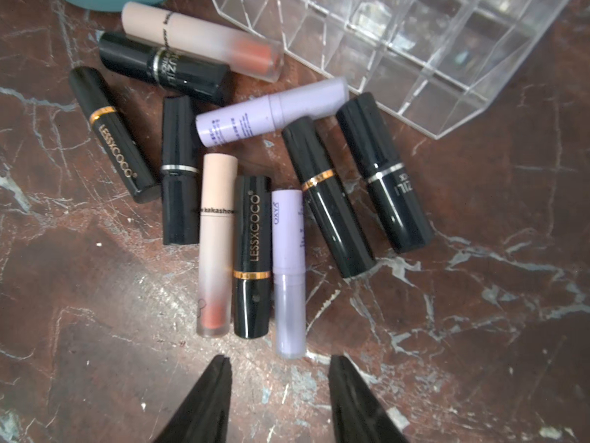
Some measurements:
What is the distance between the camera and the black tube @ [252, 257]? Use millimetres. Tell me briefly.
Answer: Relative to the camera, the black tube @ [252, 257] sits at a depth of 127 mm.
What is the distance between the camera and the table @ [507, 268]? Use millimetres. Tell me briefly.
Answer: Relative to the camera, the table @ [507, 268] sits at a depth of 138 mm.
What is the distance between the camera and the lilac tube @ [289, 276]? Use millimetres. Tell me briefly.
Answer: Relative to the camera, the lilac tube @ [289, 276] sits at a depth of 128 mm.
